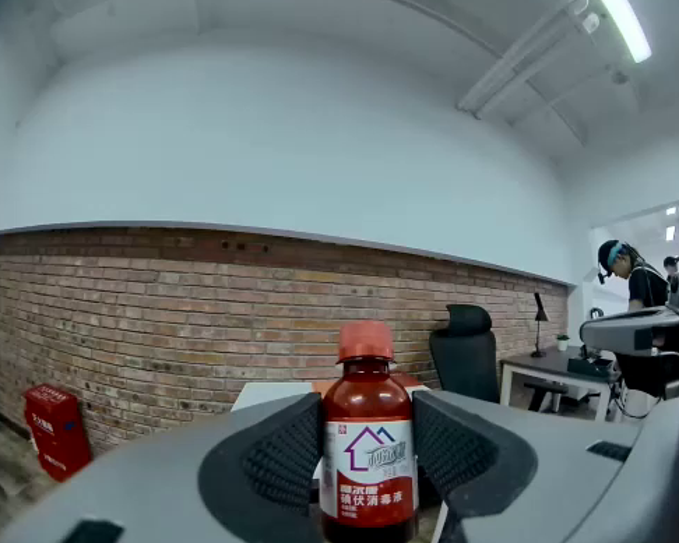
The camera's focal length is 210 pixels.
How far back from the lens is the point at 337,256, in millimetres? 1037 mm
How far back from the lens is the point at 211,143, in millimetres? 831 mm
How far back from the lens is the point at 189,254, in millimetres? 883 mm
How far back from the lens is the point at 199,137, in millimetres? 821 mm
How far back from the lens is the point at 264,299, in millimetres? 926 mm
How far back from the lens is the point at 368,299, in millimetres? 1032 mm
